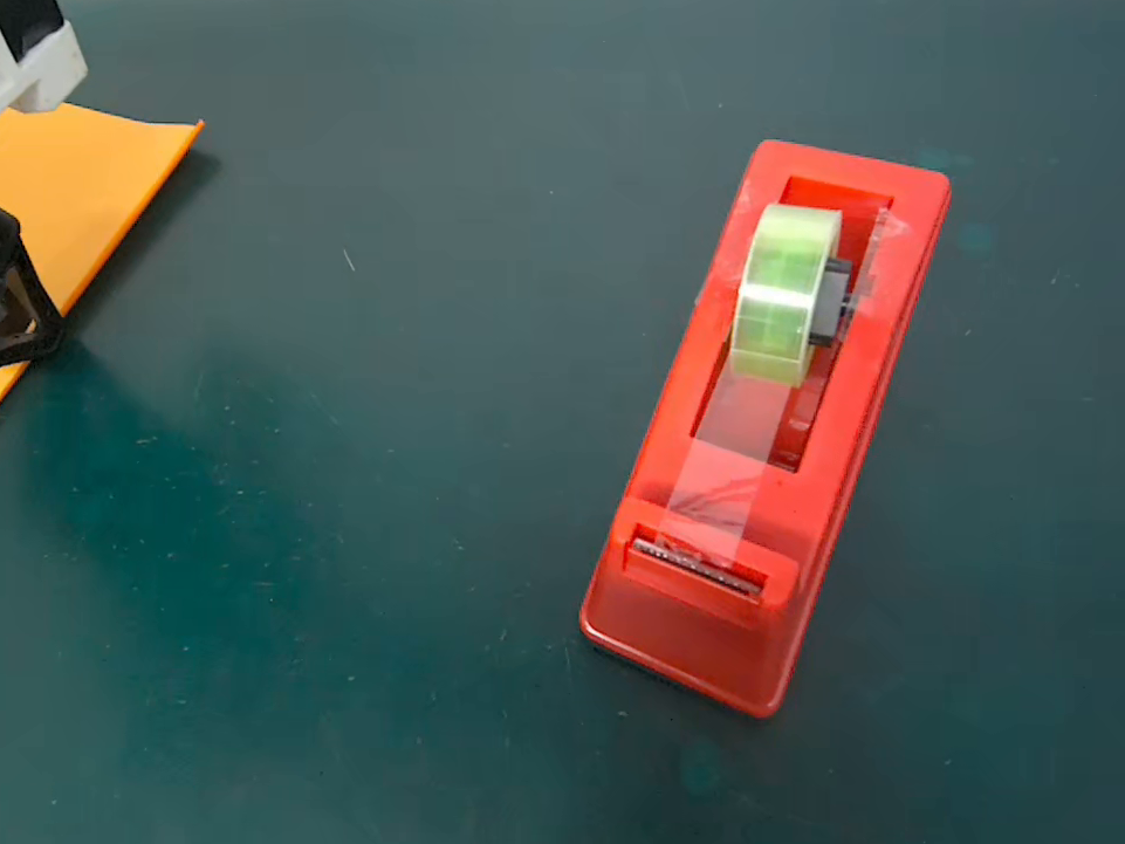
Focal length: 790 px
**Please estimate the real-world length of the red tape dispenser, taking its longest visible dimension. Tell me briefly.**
157 millimetres.

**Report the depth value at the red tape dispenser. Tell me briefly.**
Roughly 212 millimetres.

